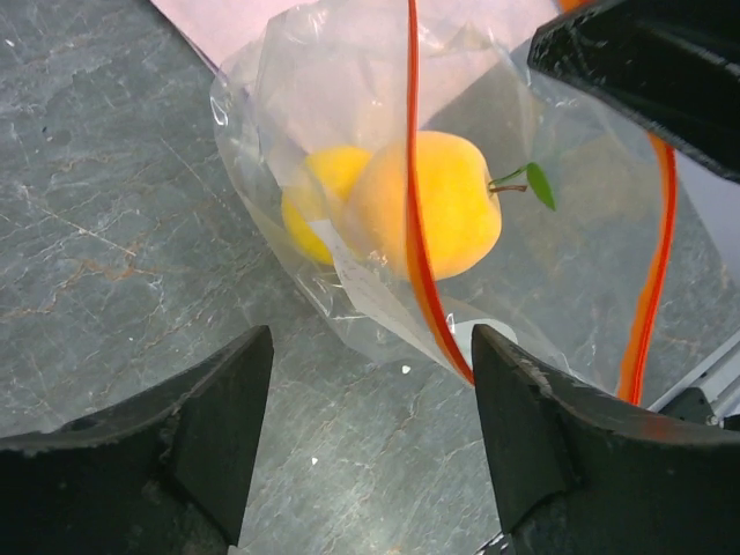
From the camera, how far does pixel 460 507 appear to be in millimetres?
349

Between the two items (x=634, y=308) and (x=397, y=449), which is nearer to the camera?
(x=397, y=449)

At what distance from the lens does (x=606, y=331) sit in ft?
1.490

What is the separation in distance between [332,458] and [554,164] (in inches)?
14.69

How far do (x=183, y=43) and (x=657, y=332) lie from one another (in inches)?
21.03

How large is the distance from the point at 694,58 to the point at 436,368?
0.285 meters

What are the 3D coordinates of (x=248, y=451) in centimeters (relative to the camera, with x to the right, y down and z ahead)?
(-3.4, 4.6, 11.9)

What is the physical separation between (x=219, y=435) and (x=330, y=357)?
24.3 cm

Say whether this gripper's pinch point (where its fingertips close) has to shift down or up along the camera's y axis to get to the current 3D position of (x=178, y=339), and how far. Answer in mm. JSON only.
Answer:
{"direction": "down", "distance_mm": 23}

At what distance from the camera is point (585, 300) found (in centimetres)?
45.3

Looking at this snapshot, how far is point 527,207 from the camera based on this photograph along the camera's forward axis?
0.454m

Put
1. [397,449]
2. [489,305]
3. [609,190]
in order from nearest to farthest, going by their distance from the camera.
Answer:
[397,449] → [489,305] → [609,190]

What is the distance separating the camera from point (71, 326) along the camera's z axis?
0.280m

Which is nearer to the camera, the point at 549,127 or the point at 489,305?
the point at 489,305

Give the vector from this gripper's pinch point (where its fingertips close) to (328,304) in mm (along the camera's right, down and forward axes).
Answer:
(-35, 2, 199)

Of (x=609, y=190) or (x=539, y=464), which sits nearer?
(x=539, y=464)

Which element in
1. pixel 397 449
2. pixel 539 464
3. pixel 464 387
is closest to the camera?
pixel 539 464

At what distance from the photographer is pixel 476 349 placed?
0.138 meters

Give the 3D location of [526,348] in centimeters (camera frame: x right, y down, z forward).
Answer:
(13.6, 6.6, 41.1)

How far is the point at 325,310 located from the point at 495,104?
28.7 cm

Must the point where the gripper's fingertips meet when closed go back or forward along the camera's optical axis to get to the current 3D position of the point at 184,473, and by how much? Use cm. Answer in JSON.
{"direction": "back", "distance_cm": 6.9}

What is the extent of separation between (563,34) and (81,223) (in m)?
0.302

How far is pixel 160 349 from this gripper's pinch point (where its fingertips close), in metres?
0.206

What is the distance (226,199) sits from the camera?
0.338m

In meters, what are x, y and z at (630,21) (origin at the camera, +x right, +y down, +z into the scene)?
(0.072, -0.073, 0.127)

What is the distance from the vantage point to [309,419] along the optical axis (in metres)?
0.322

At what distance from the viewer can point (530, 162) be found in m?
0.471
